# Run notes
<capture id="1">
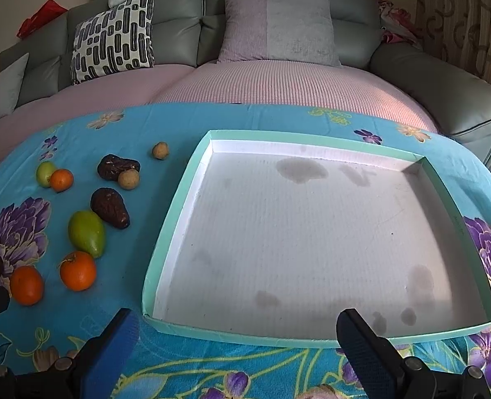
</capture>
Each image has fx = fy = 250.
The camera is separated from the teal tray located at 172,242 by 7.7 inches.
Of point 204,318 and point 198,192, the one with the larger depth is point 198,192.
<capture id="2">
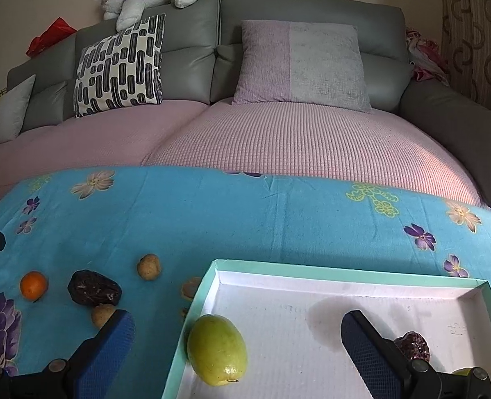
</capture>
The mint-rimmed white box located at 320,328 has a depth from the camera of 6.7 inches.
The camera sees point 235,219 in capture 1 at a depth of 9.0 inches.
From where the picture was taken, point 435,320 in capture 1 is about 5.8 inches away.
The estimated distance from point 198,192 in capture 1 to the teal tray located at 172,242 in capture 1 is 2.9 inches.
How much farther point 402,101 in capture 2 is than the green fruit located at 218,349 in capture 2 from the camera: 23.7 inches.
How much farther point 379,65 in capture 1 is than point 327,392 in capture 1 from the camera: 25.2 inches.
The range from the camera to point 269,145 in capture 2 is 17.7 inches.
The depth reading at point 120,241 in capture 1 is 8.4 inches.
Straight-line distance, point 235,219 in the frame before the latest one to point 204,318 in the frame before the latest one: 3.8 inches.
